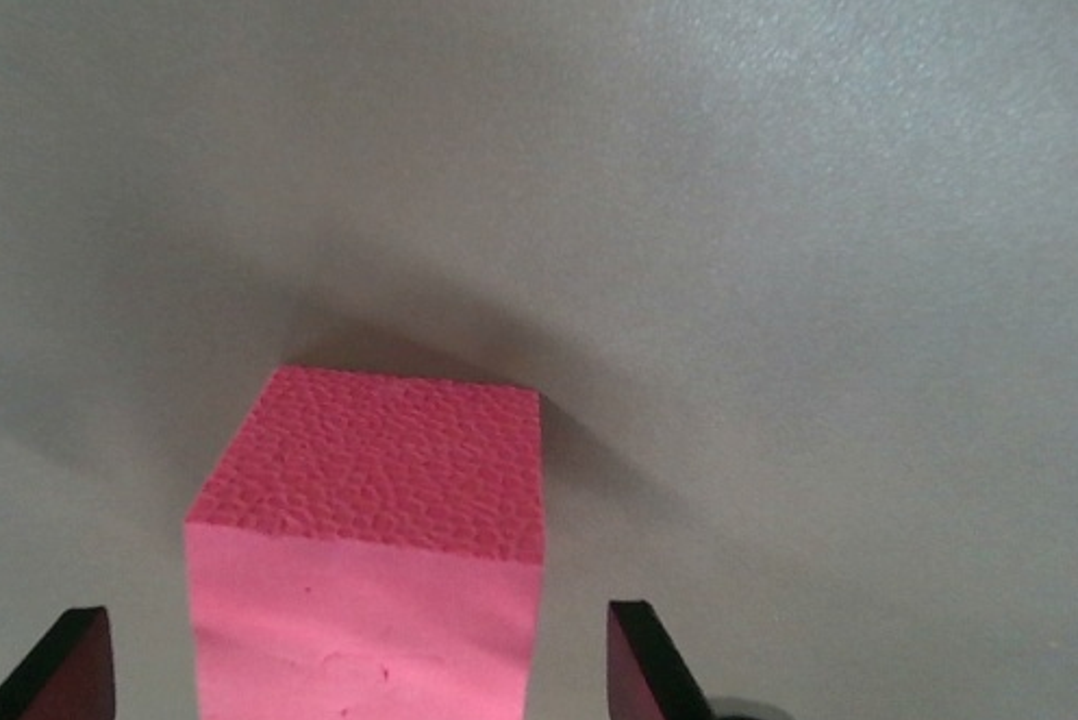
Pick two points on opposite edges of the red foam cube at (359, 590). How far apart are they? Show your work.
Physical span ≈ 5.9 cm
Opposite edges: (189, 571), (538, 610)
Span in the image = √((538 − 189)² + (610 − 571)²) = 351 px
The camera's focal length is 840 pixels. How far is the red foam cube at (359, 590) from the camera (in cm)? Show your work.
Distance from the camera = focal length × physical span / span in the image = 840 × 5.9 / 351 = 14.1 cm
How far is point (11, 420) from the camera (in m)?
0.205
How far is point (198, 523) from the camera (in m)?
0.139
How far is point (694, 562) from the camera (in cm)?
19.7
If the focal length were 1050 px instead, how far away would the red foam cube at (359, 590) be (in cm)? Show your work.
Distance from the camera = focal length × physical span / span in the image = 1050 × 5.9 / 351 = 17.6 cm
